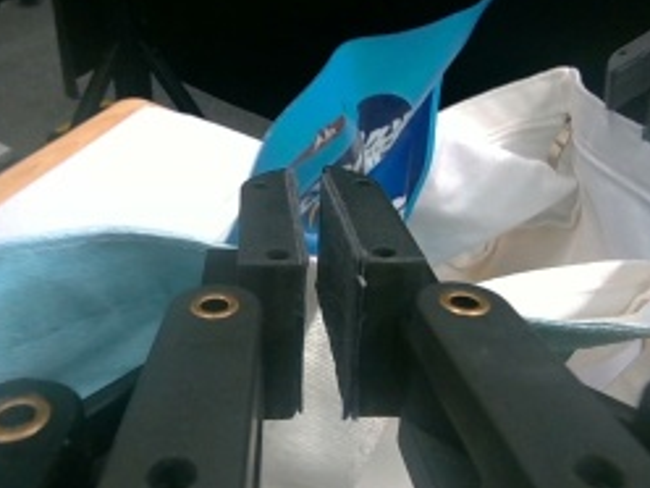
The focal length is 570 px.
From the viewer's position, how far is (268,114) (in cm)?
144.3

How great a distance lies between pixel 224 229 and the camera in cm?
48.1

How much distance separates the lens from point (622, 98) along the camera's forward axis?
267mm

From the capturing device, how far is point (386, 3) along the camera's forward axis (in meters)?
1.13

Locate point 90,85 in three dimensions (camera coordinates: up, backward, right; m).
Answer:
(0.433, -1.487, -0.641)

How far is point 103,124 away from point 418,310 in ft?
1.91

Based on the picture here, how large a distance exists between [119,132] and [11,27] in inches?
80.87

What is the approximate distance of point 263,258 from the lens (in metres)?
0.08

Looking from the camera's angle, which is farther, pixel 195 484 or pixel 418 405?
pixel 418 405

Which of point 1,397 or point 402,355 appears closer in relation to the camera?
point 1,397

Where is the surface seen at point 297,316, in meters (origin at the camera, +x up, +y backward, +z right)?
(-0.011, -0.084, -0.004)

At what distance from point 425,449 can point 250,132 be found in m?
1.62

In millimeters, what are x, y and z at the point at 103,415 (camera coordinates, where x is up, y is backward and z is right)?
(-20, -63, -25)

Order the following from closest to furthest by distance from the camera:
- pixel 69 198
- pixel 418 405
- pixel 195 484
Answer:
pixel 195 484, pixel 418 405, pixel 69 198

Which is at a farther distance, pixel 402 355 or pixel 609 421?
pixel 402 355

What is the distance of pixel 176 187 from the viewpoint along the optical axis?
1.691 feet

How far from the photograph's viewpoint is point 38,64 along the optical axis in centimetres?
196.4

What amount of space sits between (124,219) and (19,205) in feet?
0.31

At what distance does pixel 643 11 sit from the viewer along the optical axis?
36.39 inches

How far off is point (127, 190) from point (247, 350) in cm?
47.3

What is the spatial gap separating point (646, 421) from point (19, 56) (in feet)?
7.76

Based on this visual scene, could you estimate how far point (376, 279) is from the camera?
8.2cm

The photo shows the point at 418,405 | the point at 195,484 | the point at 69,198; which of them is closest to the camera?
the point at 195,484
